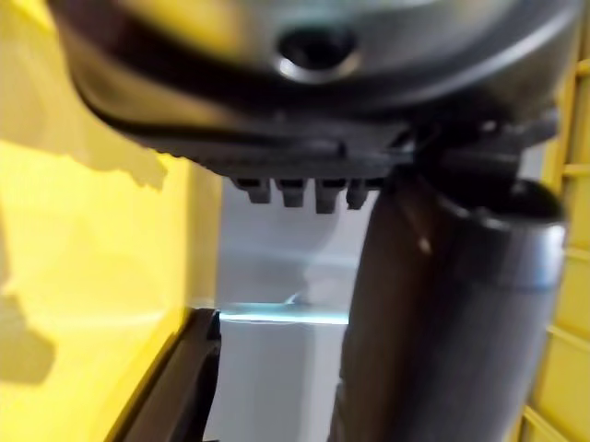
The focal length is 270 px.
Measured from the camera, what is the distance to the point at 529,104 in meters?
0.051

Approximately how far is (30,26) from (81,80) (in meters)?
0.088

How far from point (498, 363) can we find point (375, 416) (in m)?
0.033

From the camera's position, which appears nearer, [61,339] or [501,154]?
[501,154]

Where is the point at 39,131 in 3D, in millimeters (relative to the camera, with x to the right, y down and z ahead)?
(-104, -41, 104)

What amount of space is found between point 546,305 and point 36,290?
16.6 cm

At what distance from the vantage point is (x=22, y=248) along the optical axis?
0.342 feet

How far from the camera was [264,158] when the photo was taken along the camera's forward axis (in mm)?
64

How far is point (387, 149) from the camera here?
0.196 feet

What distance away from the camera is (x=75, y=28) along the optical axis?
41 mm

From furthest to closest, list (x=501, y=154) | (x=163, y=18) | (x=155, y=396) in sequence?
(x=155, y=396), (x=501, y=154), (x=163, y=18)

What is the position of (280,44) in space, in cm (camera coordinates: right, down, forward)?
(-0.4, -3.0, 4.3)

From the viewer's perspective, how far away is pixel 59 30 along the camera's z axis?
1.68 inches

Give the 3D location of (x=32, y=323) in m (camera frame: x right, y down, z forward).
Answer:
(-0.113, 0.036, 0.111)

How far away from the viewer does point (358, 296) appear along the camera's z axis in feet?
0.241

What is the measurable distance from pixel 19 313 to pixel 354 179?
138 millimetres

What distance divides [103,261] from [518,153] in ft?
0.625

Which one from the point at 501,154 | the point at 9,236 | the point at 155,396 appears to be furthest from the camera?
the point at 155,396

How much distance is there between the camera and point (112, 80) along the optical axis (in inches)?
1.79

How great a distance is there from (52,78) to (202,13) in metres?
0.112

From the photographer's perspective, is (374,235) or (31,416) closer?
(374,235)

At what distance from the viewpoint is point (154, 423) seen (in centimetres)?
18.4

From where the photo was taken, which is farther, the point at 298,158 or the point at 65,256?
the point at 65,256
